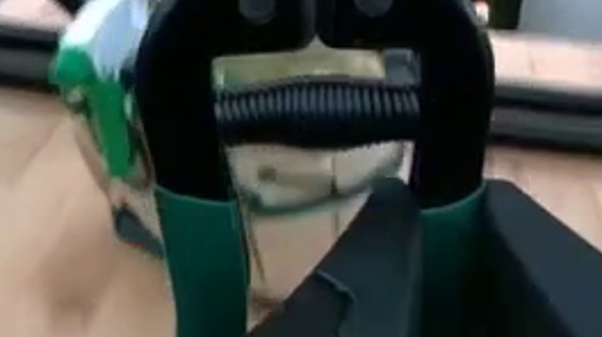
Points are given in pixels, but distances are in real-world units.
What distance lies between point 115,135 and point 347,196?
0.116 m

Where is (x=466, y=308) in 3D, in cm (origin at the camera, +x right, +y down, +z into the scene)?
(2.2, 1.8, 9.9)

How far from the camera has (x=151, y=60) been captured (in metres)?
0.102

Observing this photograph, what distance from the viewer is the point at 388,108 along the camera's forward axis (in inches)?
3.83

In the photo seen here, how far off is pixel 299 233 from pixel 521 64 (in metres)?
0.364

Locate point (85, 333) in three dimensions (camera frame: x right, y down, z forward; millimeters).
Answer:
(-116, 89, 430)

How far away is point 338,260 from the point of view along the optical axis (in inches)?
3.17

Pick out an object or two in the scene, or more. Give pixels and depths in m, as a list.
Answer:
- shears (452, 281): 0.098 m

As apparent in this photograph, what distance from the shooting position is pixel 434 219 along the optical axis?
0.096 metres

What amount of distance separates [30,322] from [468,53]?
393 mm

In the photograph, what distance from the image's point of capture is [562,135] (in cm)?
56.8

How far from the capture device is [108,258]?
0.474m

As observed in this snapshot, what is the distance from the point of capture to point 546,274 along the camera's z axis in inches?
2.93

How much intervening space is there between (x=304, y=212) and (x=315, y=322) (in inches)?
11.87

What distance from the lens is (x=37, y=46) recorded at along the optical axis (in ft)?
2.067
